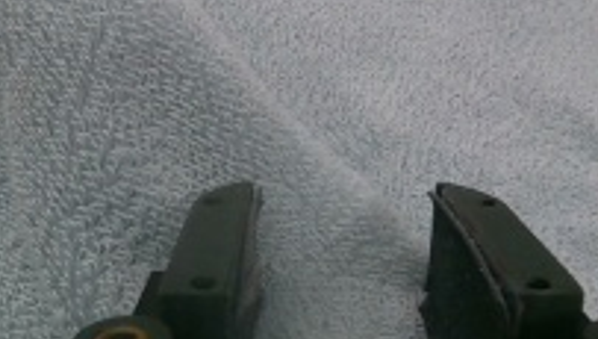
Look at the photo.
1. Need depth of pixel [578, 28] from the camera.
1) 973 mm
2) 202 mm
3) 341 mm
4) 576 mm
2
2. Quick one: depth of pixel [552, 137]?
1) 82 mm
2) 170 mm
2
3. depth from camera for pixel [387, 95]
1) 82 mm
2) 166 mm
2
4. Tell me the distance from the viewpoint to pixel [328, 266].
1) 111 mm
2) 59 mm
1
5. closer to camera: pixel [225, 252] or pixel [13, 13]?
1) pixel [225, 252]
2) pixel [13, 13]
1
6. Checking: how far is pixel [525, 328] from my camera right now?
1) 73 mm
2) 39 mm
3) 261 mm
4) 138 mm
1
